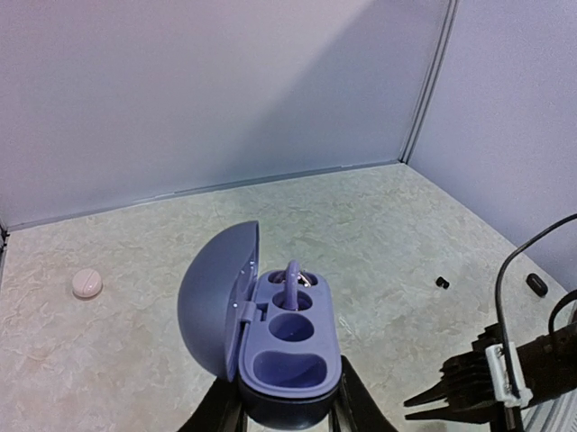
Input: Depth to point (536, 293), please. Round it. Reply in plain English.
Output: The depth at point (536, 293) is 53 cm.
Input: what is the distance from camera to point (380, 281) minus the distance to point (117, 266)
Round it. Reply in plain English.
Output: From the viewpoint, point (380, 281) is farther than point (117, 266) by approximately 8 cm.
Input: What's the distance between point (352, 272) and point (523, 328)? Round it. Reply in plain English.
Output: From point (352, 272) to point (523, 328) it is 38 cm.
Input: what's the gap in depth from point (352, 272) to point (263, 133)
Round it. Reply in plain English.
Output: Depth-wise, point (263, 133) exceeds point (352, 272) by 16 cm.
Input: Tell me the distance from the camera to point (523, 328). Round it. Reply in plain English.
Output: The distance between the lens and point (523, 328) is 45 cm.
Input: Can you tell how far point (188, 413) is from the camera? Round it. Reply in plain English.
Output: The distance from the camera to point (188, 413) is 28 cm.
